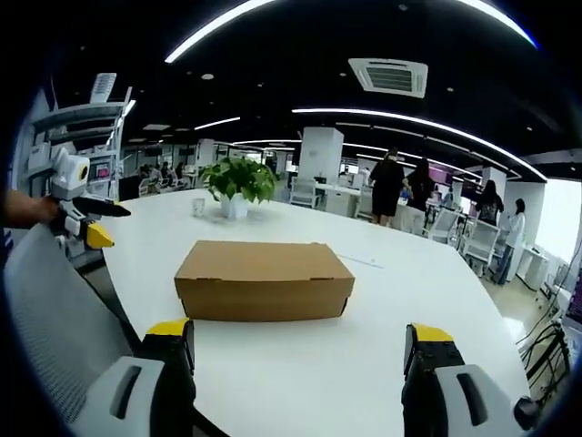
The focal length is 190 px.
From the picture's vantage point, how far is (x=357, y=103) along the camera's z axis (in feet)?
10.189

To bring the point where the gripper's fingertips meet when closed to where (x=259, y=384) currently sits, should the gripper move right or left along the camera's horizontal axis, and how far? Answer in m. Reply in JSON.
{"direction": "left", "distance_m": 0.063}

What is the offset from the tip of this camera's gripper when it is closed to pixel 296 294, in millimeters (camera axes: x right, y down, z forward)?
(-16, 40, 169)

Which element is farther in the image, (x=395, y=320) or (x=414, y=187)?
(x=414, y=187)

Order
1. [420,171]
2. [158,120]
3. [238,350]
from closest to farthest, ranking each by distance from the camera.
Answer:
[238,350] < [420,171] < [158,120]

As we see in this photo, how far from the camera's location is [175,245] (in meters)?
0.535

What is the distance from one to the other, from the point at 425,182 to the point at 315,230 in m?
2.370

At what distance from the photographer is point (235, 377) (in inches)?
7.61

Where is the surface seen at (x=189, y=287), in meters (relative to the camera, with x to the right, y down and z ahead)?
(-0.168, 0.081, 0.254)

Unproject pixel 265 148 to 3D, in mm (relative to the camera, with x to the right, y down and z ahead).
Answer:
(-1093, -2744, 5676)

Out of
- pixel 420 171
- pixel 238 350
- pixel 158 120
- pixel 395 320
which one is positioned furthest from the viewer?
pixel 158 120

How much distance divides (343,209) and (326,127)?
3381mm

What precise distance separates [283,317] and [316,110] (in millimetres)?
4526

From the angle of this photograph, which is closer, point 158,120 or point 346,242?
point 346,242

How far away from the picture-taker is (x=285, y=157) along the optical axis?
5778 millimetres

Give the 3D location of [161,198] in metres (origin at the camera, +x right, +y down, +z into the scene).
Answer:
(-1.136, -0.293, 1.273)

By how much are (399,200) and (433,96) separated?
2.010 metres

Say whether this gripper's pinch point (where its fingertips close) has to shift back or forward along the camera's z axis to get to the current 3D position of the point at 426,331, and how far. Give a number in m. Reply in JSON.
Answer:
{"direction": "back", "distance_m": 0.047}

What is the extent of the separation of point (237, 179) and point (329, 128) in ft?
17.726

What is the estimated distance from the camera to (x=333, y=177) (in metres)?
5.714

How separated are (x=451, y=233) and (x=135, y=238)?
3.126 meters

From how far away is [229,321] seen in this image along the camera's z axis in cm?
29.5

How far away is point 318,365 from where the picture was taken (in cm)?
23.2

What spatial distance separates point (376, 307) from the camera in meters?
0.374

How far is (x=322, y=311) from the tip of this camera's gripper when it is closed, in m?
0.217

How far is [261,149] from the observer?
223.50 inches

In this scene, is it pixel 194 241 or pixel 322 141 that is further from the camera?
pixel 322 141
